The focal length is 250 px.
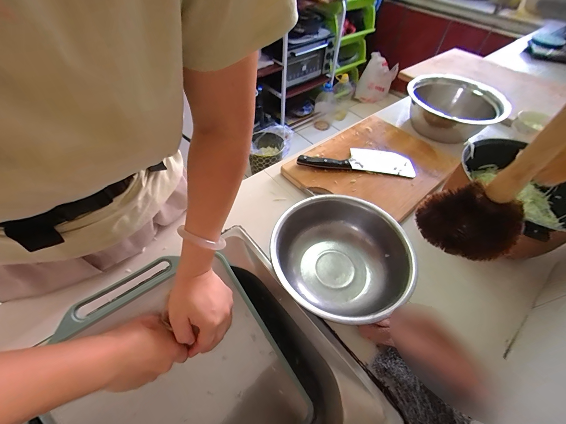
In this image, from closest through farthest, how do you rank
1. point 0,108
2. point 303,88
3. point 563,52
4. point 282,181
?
point 0,108
point 282,181
point 563,52
point 303,88

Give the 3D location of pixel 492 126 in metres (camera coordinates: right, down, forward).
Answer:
(0.694, -0.283, 0.833)

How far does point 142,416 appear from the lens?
0.369 m

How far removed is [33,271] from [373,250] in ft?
1.746

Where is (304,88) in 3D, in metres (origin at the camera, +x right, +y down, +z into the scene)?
(0.172, -1.000, 2.037)

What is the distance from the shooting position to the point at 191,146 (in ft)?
1.095

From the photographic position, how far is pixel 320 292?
437 millimetres

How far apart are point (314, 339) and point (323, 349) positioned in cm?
1.9

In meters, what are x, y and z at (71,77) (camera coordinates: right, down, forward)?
(-0.125, -0.079, 0.148)

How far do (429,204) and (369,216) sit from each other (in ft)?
0.717

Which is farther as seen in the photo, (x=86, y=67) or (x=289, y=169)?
(x=289, y=169)

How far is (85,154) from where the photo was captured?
0.634 ft

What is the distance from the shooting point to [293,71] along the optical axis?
1768 mm

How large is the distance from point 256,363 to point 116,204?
0.350m

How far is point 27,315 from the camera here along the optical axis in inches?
15.39

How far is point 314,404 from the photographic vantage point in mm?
461

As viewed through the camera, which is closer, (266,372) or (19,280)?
(19,280)

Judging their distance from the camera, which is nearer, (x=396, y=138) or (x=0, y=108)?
(x=0, y=108)

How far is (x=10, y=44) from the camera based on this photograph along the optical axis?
0.126m

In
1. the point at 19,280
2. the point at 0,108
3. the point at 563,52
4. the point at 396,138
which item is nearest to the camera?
the point at 0,108

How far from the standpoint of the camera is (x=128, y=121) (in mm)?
192

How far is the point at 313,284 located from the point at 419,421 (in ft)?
0.727

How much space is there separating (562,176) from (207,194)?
0.358 m
